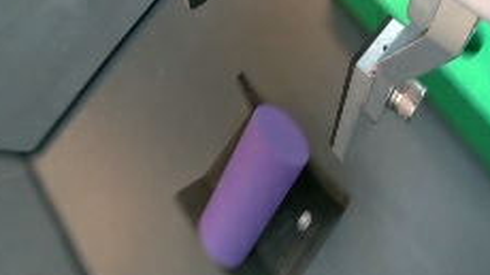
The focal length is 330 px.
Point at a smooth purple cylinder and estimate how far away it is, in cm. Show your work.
Pixel: (271, 150)
Endpoints: (224, 174), (279, 202)
Span in pixels = √((279 - 224)² + (202 - 174)²) = 62 px
Actual span ≈ 4.6 cm
Depth = focal length × actual span / span in pixels = 330 × 4.6 / 62 = 24.5 cm
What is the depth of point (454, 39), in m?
0.085
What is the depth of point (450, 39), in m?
0.086
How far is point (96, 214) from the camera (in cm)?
36.4
